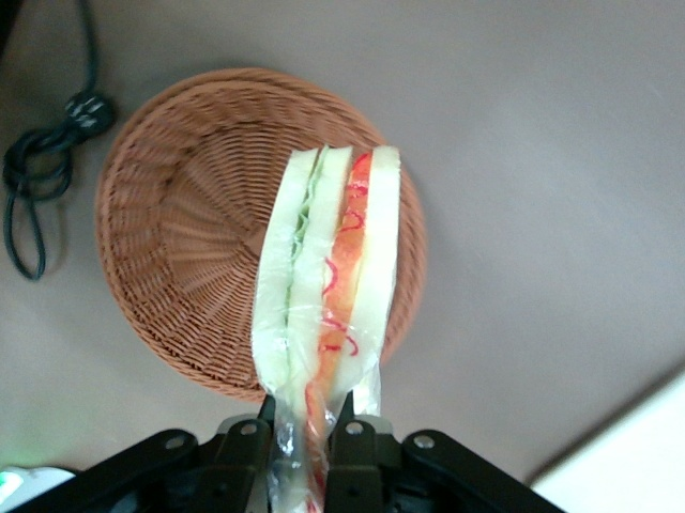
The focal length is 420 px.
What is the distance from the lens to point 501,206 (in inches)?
14.26

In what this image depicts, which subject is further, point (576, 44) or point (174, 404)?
point (174, 404)

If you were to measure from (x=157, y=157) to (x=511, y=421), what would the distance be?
427mm

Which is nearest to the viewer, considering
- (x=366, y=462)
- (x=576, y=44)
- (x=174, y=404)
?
(x=366, y=462)

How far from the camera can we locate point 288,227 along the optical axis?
15.6 centimetres

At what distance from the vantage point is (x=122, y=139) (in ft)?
1.115

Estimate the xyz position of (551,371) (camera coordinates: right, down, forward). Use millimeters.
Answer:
(200, 106, 401)

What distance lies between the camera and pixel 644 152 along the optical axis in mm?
333

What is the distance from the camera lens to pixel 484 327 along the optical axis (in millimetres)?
398

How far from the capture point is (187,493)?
0.342 ft

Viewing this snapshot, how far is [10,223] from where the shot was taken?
0.439m

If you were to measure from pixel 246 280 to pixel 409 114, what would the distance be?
0.213 meters

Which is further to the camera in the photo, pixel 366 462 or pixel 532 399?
pixel 532 399

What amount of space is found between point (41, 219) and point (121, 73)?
18.4 centimetres

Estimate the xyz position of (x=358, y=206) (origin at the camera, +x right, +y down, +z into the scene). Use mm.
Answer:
(5, -21, 157)

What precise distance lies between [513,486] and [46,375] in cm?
58.2

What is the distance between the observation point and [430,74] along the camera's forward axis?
34.0 cm

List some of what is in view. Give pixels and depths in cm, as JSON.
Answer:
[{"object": "sandwich", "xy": [326, 310], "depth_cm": 13.8}]
